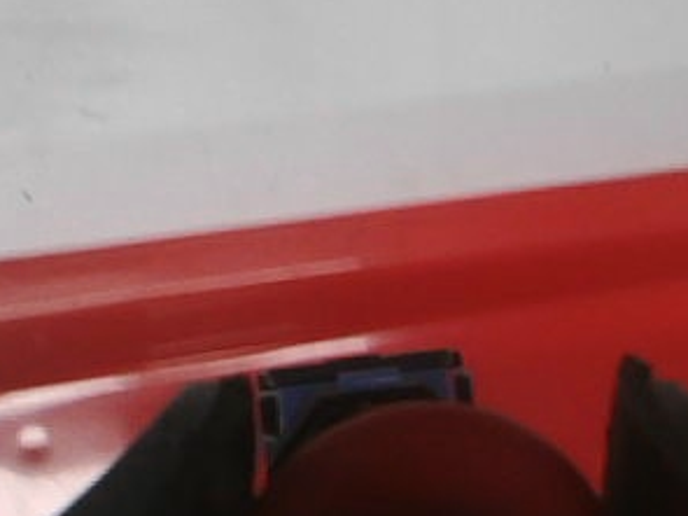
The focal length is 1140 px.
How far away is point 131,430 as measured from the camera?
25.9 centimetres

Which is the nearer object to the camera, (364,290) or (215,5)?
(364,290)

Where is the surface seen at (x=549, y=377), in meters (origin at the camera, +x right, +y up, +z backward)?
(0.049, -0.028, -0.270)

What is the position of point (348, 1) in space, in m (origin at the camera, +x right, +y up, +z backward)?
(0.001, 0.064, -0.281)

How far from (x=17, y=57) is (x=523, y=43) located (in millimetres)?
122

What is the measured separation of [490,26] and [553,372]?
0.087 metres

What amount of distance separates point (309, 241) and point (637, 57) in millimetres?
106

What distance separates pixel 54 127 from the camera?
0.269 m

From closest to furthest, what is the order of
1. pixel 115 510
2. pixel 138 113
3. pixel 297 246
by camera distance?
1. pixel 115 510
2. pixel 297 246
3. pixel 138 113

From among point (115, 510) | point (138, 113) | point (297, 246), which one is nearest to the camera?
point (115, 510)

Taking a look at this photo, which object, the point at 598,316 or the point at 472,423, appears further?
the point at 598,316

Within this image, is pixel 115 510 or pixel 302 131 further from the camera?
pixel 302 131

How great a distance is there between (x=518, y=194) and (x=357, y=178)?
1.70 inches

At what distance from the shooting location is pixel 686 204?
0.825 ft

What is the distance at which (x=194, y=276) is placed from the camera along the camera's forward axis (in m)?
0.235

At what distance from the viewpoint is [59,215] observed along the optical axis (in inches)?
10.45

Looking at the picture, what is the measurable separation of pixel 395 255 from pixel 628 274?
61mm

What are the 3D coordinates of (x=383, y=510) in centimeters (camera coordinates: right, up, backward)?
(0.4, -2.3, -10.4)

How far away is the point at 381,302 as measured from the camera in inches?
9.86

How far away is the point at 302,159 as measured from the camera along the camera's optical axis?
0.894ft

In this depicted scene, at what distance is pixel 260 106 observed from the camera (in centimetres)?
27.4

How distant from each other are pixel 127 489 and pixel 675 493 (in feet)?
0.150

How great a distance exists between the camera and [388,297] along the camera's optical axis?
0.249 m
